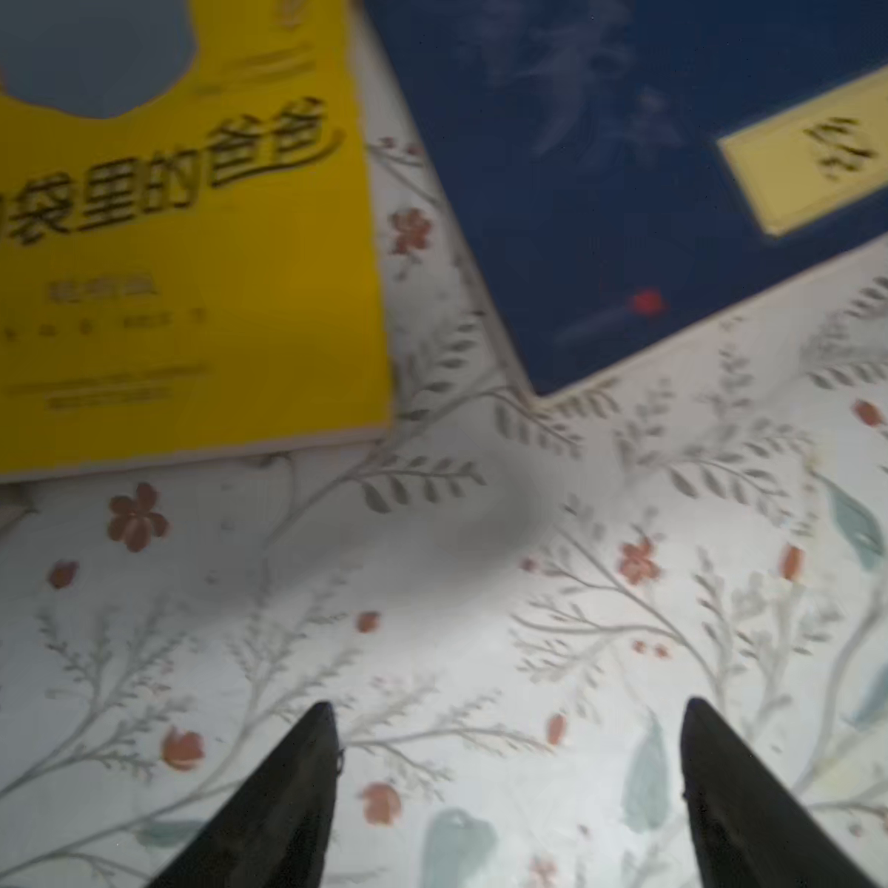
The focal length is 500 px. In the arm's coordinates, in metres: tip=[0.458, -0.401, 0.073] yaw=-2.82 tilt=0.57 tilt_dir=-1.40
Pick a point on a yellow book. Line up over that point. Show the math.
Yellow book: pixel (87, 308)
Going straight down, the gripper lands at: (489, 647)
Gap right in the picture: about -0.100 m
Gap up in the picture: about 0.084 m
Picture right, in the arm's axes = (cos(yaw), sin(yaw)) = (cos(-2.82), sin(-2.82)) = (-0.949, -0.316)
Picture up, in the arm's axes = (-sin(yaw), cos(yaw)) = (0.316, -0.949)
Move = gap right * picture right + gap up * picture up = -0.100 * (-0.949, -0.316) + 0.084 * (0.316, -0.949) = (0.121, -0.048) m
New position = tip + move = (0.458, -0.401) + (0.121, -0.048) = (0.579, -0.449) m
Length of the move = sqrt(0.121^2 + (-0.048)^2) = 0.130 m
Lined up to begin with (within 0.02 m)? 0.130 >= 0.02, so no
